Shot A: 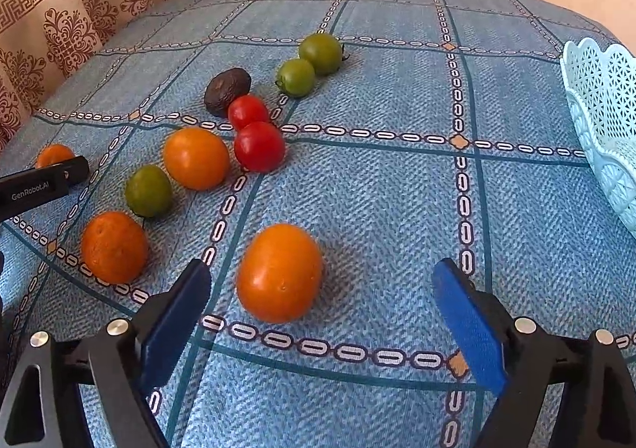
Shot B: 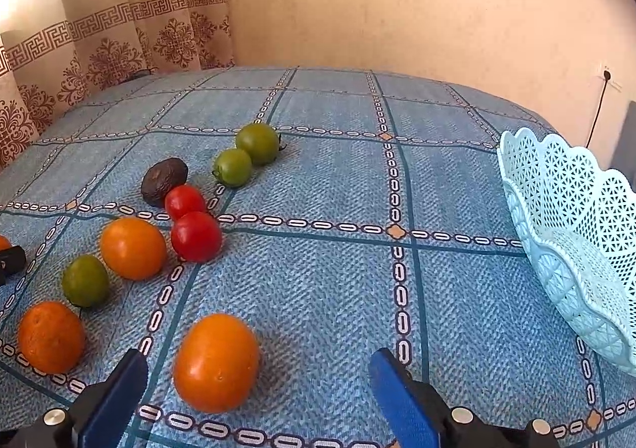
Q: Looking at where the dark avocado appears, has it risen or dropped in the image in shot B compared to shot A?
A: dropped
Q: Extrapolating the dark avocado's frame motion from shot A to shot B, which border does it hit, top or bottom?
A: bottom
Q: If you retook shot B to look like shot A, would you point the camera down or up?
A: down
